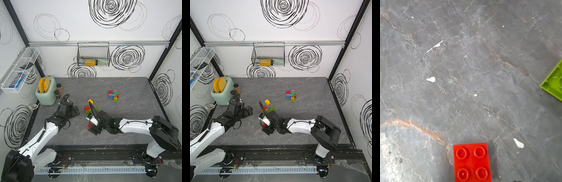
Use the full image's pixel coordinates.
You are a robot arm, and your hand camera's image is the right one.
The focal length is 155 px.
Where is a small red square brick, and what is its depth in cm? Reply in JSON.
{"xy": [472, 163], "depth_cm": 13.8}
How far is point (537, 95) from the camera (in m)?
0.17
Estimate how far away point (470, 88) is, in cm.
18.0
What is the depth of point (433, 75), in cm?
18.9
